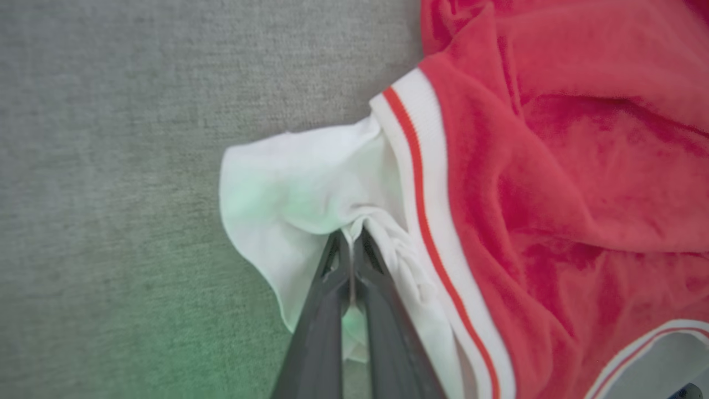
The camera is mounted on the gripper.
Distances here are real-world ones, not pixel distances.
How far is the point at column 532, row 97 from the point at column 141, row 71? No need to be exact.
14cm.
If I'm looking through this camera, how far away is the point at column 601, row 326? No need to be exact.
12cm.
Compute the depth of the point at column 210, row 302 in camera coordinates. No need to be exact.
9cm.
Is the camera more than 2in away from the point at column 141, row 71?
Yep.
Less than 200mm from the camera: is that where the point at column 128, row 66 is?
Yep.
